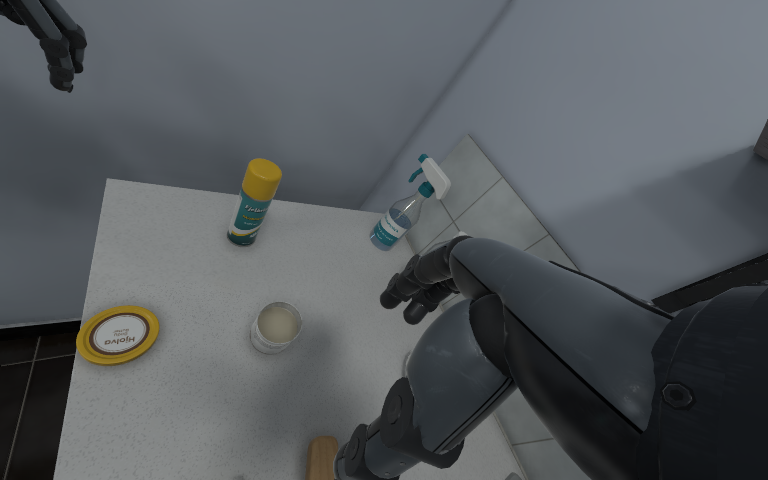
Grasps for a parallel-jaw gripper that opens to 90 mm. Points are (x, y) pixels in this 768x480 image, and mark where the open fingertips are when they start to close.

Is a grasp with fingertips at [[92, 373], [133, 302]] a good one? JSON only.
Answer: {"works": true}

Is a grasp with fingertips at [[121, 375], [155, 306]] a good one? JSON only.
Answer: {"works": true}

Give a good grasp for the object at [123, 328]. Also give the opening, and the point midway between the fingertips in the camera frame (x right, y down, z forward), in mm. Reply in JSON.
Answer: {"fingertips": [[63, 350], [169, 323]], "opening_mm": 90, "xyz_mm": [-312, 114, 321]}

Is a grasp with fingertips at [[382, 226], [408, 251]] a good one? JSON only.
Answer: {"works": false, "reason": "finger_hits_object"}

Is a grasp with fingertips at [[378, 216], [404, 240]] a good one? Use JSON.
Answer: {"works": true}

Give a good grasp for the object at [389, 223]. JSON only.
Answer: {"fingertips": [[380, 214], [402, 241]]}

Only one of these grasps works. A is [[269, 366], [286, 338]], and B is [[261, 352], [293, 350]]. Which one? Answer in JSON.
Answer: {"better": "A", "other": "finger_hits_object"}

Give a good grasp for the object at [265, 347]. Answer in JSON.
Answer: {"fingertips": [[238, 327], [284, 362]]}

